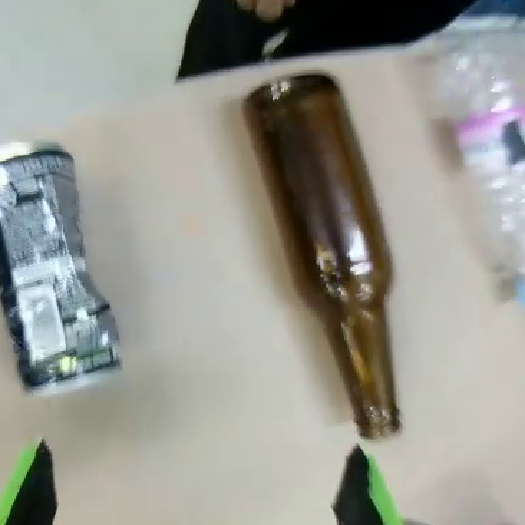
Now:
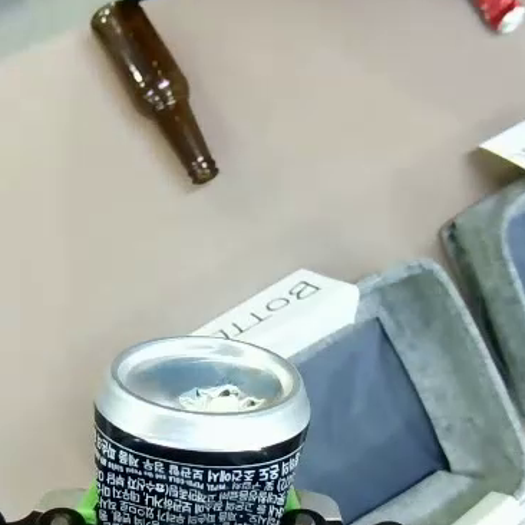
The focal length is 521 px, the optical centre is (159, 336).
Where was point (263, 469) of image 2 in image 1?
moved
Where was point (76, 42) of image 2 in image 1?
[202, 107]
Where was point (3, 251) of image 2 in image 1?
hidden
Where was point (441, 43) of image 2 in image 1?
out of view
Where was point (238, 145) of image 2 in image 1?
[415, 354]
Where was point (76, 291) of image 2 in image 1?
out of view
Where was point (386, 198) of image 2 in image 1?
out of view
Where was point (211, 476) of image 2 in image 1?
moved
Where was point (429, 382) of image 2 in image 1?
out of view
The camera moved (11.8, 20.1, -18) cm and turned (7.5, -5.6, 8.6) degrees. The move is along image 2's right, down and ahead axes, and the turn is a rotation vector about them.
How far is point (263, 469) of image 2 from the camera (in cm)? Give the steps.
Match in image 1: it moved, so can't triangulate
Depth ≈ 9.8 cm
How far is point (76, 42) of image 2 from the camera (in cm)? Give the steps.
Match in image 1: (202, 107)
Lens distortion: too large to triangulate
Depth ≈ 46.4 cm
